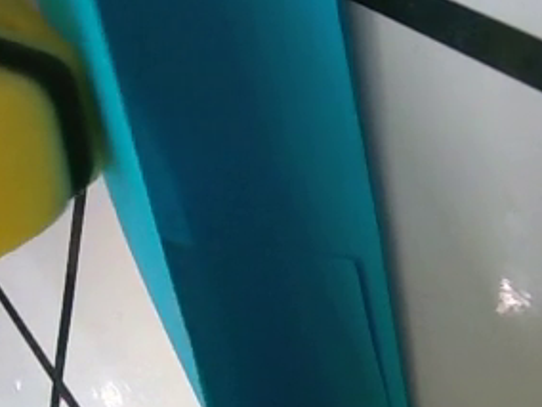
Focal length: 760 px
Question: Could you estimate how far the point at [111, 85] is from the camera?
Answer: 7.6 cm

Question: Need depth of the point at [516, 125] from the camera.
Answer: 6.7 cm

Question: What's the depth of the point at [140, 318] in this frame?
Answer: 12.5 cm

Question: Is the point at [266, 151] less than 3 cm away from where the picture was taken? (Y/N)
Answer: N

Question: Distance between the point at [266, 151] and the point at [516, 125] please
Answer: 2.6 cm

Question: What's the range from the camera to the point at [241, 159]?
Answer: 8.1 cm

